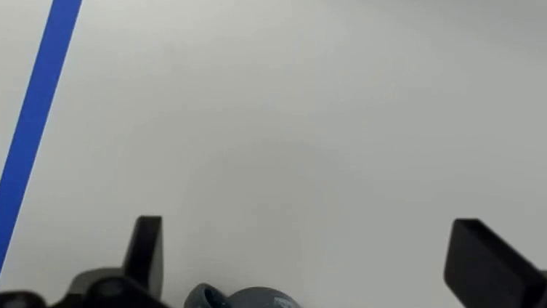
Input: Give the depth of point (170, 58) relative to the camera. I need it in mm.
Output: 464
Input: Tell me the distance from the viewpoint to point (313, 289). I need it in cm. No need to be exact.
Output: 51
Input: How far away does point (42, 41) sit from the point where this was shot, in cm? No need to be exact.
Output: 44
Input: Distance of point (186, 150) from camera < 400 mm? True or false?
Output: false
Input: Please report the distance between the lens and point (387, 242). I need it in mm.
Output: 513
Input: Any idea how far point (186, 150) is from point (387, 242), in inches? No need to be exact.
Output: 8
